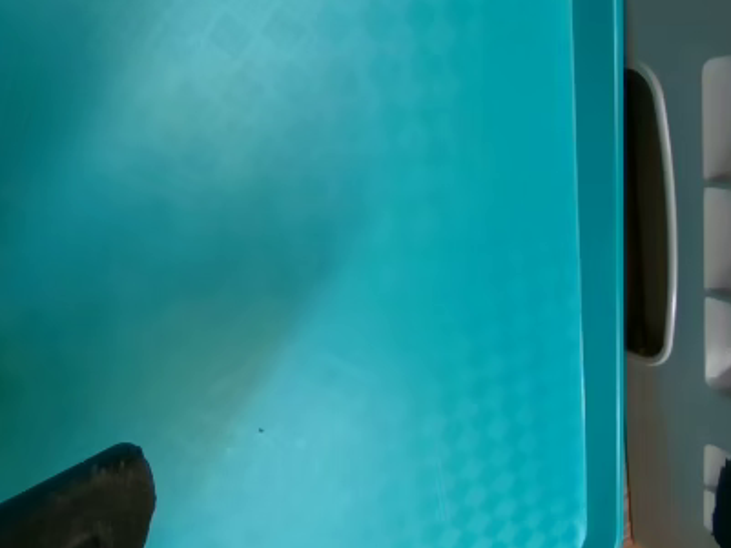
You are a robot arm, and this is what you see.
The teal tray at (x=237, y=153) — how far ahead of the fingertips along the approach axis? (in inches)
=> 5.2 inches.
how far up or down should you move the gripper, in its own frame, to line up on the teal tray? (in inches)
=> Up 0.7 inches.
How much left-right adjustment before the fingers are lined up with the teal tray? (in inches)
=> Left 2.7 inches.
